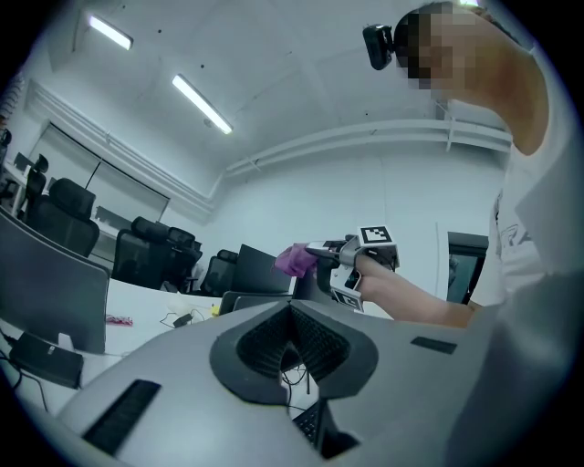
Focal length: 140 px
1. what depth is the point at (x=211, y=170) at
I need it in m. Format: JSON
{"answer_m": 2.97}
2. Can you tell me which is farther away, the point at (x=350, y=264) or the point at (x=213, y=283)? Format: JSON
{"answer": "point at (x=213, y=283)"}
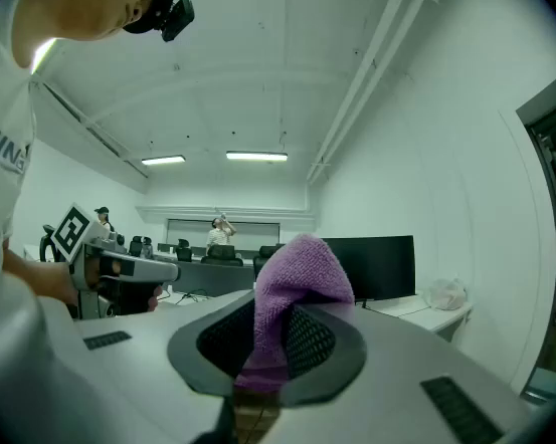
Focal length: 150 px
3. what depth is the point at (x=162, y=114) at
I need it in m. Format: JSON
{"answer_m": 2.09}
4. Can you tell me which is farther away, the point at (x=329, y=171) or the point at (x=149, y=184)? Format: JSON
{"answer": "point at (x=149, y=184)"}
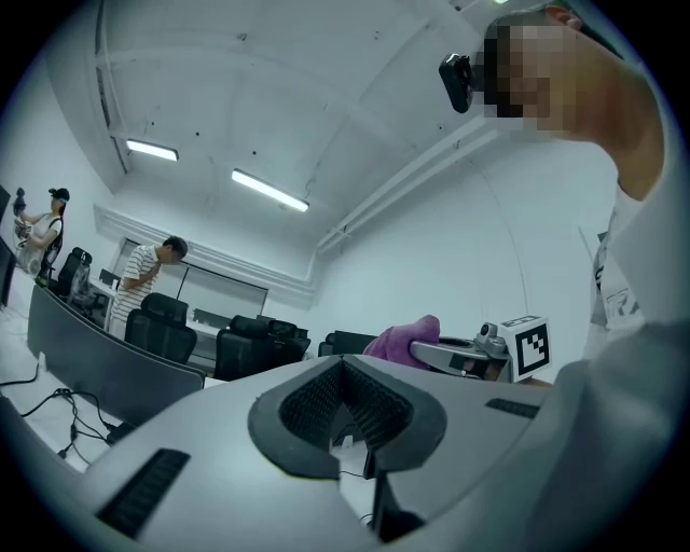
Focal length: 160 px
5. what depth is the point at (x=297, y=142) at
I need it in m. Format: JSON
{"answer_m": 1.88}
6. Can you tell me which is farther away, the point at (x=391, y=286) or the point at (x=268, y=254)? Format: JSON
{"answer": "point at (x=268, y=254)"}
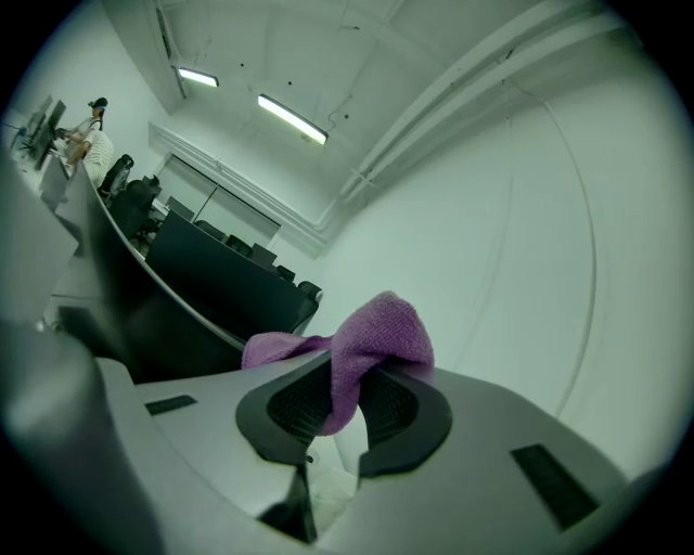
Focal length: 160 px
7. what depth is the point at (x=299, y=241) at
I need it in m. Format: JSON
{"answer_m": 3.45}
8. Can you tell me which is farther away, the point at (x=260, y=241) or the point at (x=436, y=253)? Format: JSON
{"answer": "point at (x=260, y=241)"}
